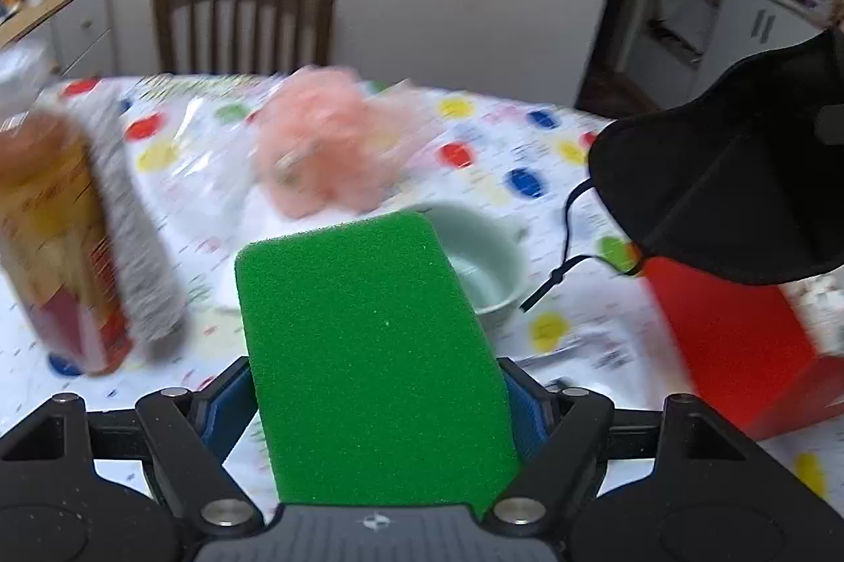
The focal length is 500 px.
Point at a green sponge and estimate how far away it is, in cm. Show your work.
Location: (377, 375)
Edge pixels: (258, 401), (490, 352)
Span in pixels = √((490 - 258)² + (401 - 352)²) = 237 px
Real span ≈ 6.0 cm
Distance from the camera = focal length × real span / span in pixels = 500 × 6.0 / 237 = 12.7 cm
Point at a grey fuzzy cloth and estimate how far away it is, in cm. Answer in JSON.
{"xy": [152, 294], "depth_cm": 23.6}
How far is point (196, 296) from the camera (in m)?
0.304
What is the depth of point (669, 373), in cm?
29.4
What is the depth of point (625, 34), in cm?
250.0
